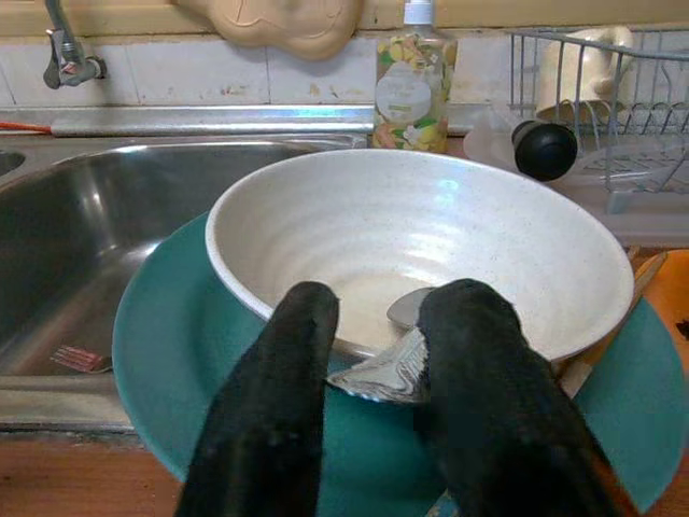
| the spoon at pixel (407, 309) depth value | 8 inches |
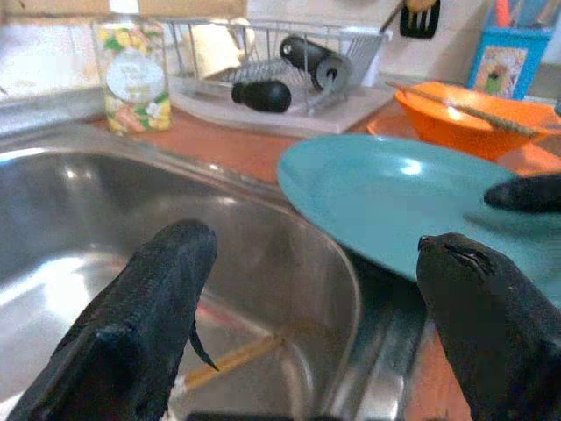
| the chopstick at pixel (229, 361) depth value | 13 inches |
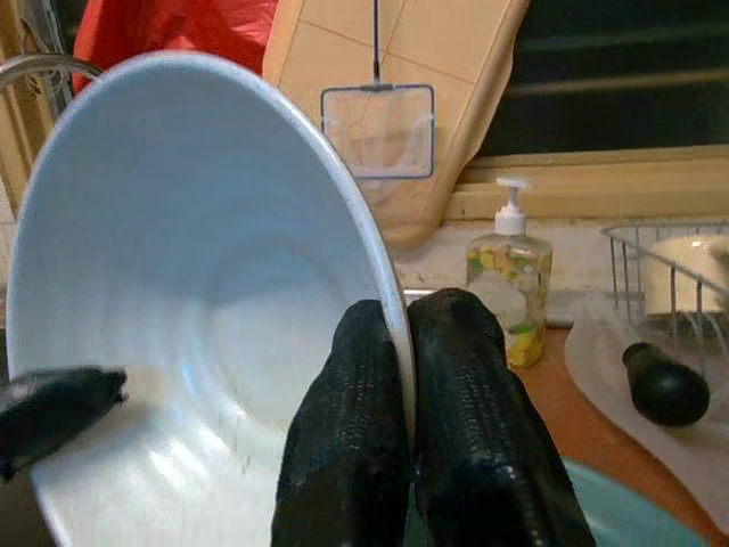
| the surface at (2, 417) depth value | 6 inches |
